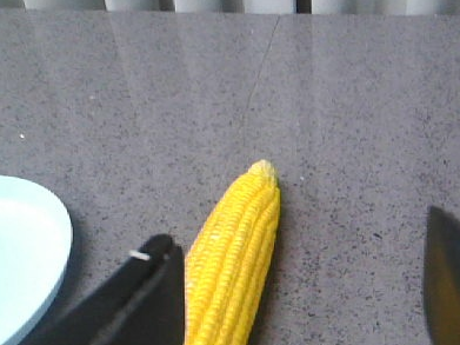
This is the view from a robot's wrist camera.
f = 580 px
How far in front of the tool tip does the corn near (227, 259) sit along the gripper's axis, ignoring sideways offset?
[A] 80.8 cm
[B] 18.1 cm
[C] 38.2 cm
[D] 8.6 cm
[B] 18.1 cm
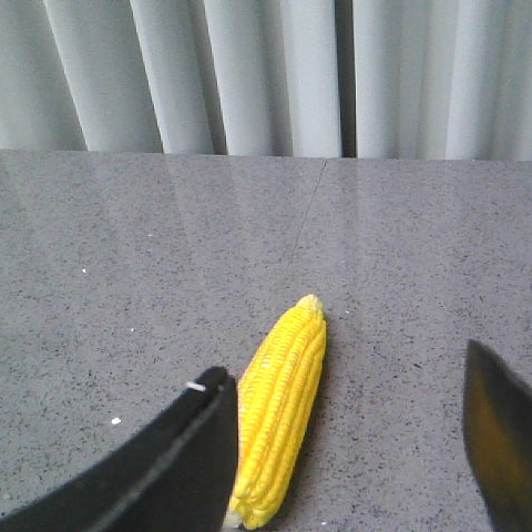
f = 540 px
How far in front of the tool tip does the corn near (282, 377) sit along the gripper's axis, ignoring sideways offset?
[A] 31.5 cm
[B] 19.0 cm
[B] 19.0 cm
